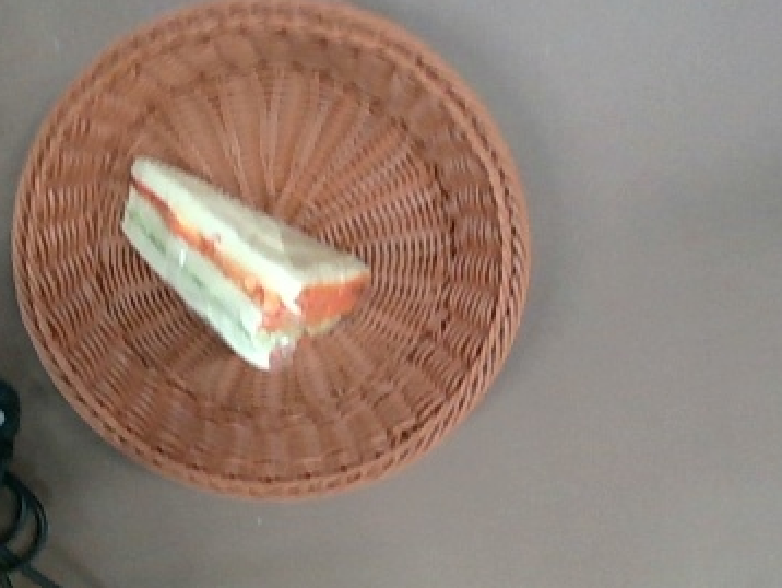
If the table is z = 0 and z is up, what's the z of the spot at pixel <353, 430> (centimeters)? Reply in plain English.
Measured up from the table, the spot at pixel <353, 430> is at 3.5 cm.
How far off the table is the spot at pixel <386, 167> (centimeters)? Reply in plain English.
Relative to the table, the height of the spot at pixel <386, 167> is 1.9 cm.
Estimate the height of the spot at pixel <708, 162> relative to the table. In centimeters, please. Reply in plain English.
The spot at pixel <708, 162> is 0.0 cm above the table.
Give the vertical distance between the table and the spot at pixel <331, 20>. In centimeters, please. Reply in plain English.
Measured up from the table, the spot at pixel <331, 20> is at 4.6 cm.
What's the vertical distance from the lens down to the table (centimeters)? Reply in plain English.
The lens's height over the table is 52.9 cm.
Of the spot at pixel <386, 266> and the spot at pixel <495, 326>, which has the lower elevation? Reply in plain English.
Of the spot at pixel <386, 266> and the spot at pixel <495, 326>, the spot at pixel <386, 266> is lower.
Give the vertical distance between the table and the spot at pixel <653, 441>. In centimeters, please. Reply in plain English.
Relative to the table, the height of the spot at pixel <653, 441> is 0.0 cm.
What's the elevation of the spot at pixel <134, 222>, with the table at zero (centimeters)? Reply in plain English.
The spot at pixel <134, 222> is 2.8 cm above the table.
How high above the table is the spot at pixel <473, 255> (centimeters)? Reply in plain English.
Relative to the table, the height of the spot at pixel <473, 255> is 3.5 cm.
